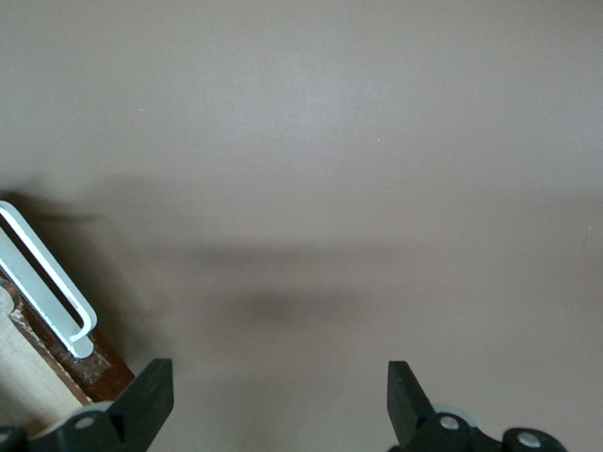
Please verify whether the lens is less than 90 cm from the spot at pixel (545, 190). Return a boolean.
True
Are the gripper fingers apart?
Yes, they are apart.
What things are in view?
A pale metal handle, a brown wooden-looking object, a plain greyish surface and two black gripper fingers.
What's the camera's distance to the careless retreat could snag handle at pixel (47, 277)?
~41.4 cm.
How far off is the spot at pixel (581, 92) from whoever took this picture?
~51.6 cm.
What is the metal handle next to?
The metal handle is on the edge of the brown wooden-looking object.
